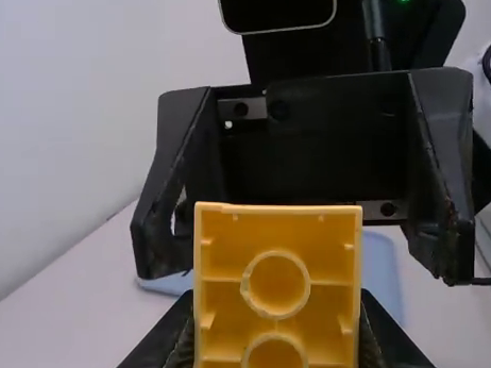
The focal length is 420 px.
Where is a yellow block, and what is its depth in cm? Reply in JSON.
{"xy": [277, 241], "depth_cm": 7.9}
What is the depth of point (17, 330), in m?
0.50
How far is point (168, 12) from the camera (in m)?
0.91
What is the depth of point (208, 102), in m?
0.15
